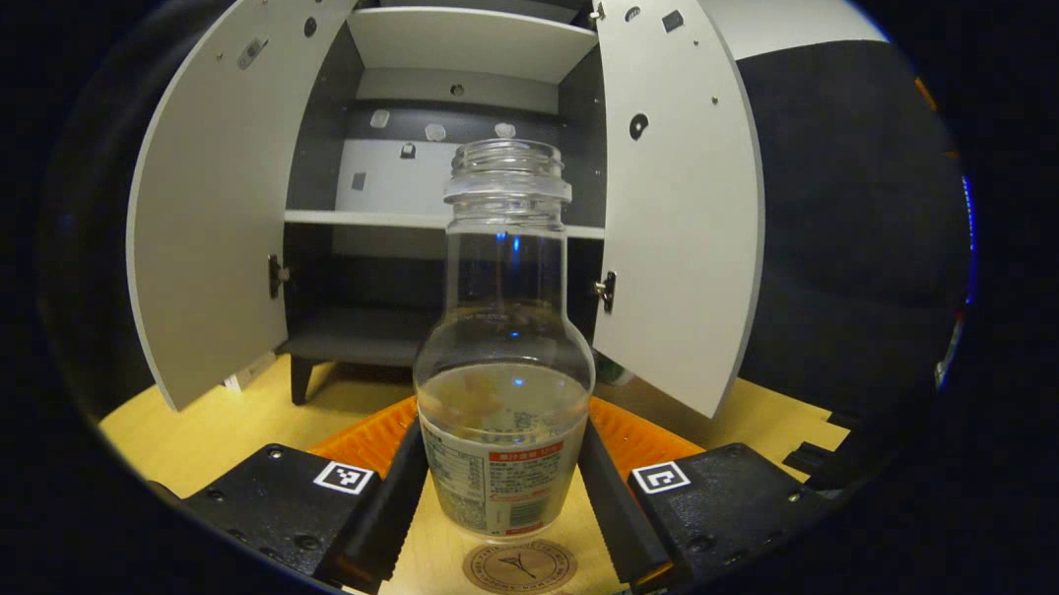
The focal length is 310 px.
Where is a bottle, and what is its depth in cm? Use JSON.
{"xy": [505, 371], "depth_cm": 8.3}
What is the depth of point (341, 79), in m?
0.466
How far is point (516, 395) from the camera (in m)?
0.081
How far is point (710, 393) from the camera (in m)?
0.215
